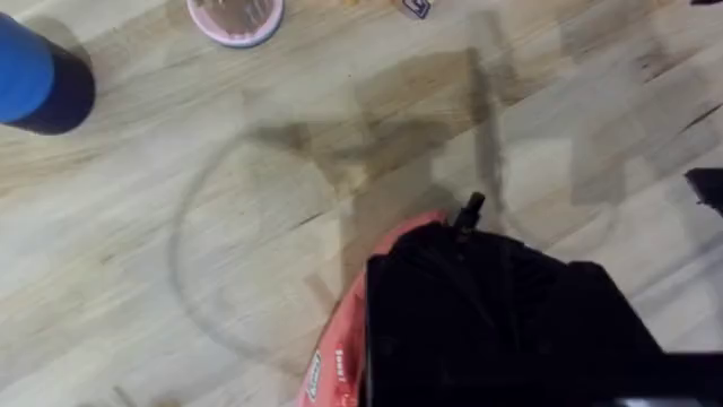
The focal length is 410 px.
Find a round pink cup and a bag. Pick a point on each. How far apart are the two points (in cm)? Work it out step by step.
Round pink cup: pixel (235, 17), depth ≈ 32.9 cm
Bag: pixel (340, 351), depth ≈ 30.4 cm
Gap across the image ≈ 27.1 cm
Depth gap = 32.9 - 30.4 = 2.5 cm
Total distance = √(gap across the image² + depth gap²) = √(27.1² + 2.5²) = 27.2 cm
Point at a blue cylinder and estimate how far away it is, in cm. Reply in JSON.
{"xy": [34, 84], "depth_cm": 28.8}
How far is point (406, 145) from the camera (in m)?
0.383
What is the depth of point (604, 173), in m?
0.402
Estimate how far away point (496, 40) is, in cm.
39.2
